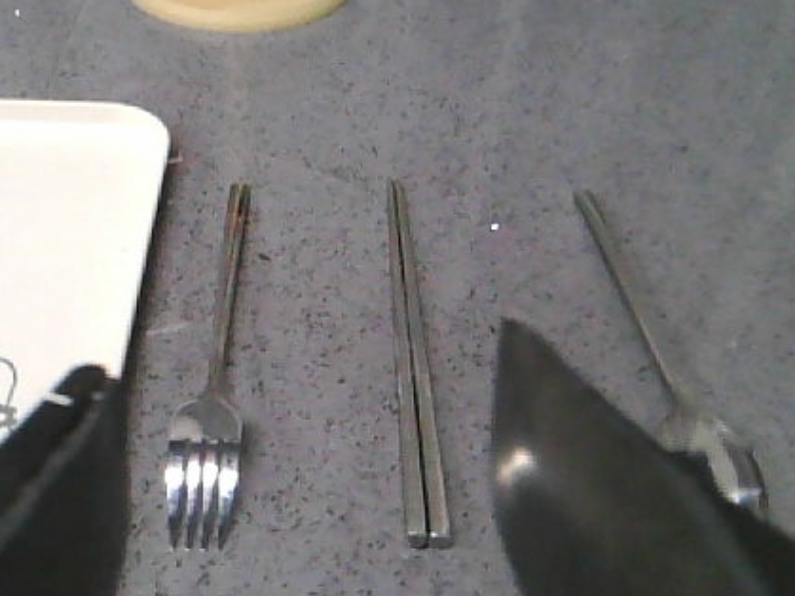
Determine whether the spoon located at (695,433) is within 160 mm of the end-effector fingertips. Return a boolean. false
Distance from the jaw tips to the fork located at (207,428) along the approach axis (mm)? Approx. 165 mm.
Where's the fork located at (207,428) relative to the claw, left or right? Pretty sure it's left.
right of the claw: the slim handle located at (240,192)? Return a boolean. false
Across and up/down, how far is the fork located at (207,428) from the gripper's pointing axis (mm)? The sideways and vertical offset from the gripper's axis to the fork located at (207,428) is 34 mm to the left and 120 mm down.
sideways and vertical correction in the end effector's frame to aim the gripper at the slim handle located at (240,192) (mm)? Move the gripper 31 mm to the left and 91 mm down.
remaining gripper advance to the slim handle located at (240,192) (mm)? Looks like 303 mm.
